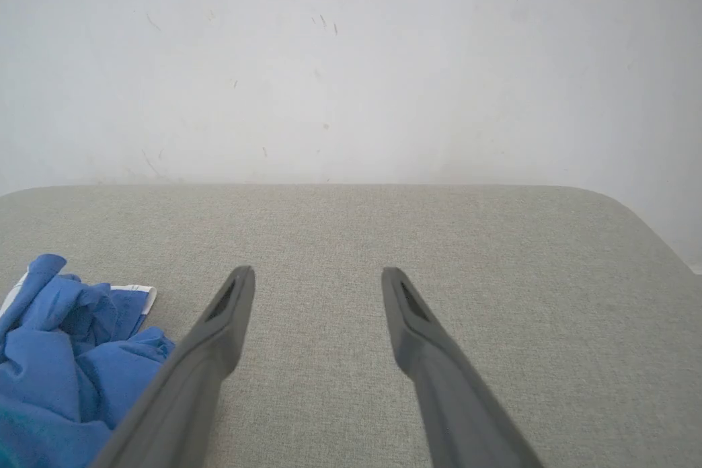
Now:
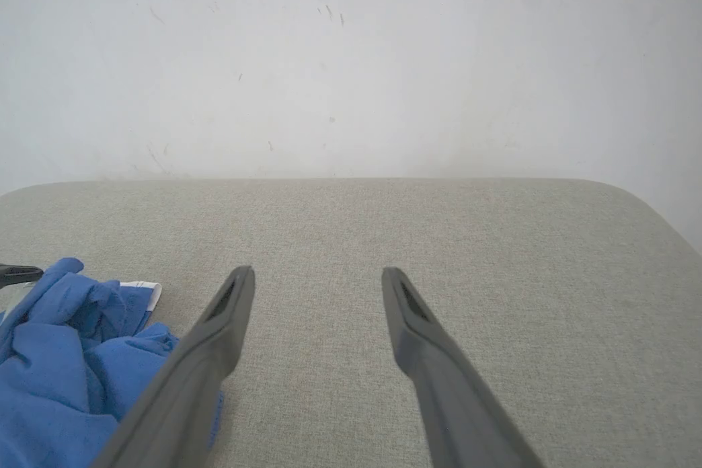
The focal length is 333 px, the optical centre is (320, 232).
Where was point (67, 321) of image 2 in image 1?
[58, 325]
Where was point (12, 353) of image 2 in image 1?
[4, 359]
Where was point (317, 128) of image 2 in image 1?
[311, 134]
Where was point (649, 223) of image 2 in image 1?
[632, 229]
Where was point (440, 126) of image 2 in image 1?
[431, 134]
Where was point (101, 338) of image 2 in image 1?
[94, 342]
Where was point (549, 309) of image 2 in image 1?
[535, 313]
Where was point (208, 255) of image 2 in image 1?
[203, 260]
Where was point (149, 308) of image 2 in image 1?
[144, 312]
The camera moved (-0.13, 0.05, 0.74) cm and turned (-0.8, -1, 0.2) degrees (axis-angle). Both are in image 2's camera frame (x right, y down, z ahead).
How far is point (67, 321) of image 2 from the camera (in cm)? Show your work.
In image 1: (58, 325)
Lens distortion: small
Without the rotation = (58, 325) rotated by (0.8, 1, -0.2) degrees = (69, 320)
Parallax in x = 69 - 67 = 2 px, too small to triangulate
Depth by eye ~ 23.7 cm
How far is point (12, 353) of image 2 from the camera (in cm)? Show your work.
In image 1: (4, 359)
Lens distortion: too large to triangulate
Depth by eye ~ 21.1 cm
